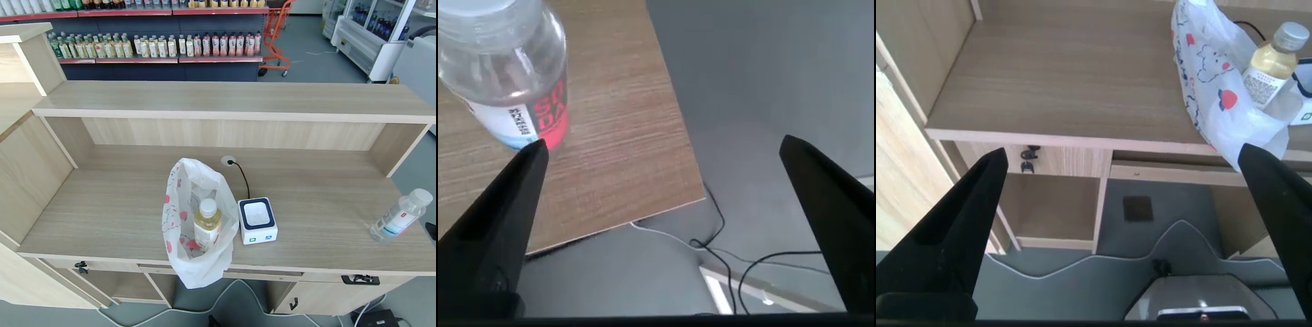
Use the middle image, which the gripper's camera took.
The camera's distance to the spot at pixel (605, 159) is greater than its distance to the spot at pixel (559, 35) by 16 cm.
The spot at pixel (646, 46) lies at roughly 33 cm from the camera.
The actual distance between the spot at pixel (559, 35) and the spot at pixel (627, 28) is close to 22 cm.
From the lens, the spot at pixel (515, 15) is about 9 cm away.
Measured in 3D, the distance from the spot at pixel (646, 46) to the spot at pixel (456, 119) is 21 cm.
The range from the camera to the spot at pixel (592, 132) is 30 cm.
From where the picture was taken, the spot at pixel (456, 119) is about 26 cm away.
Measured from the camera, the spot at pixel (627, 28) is 33 cm away.
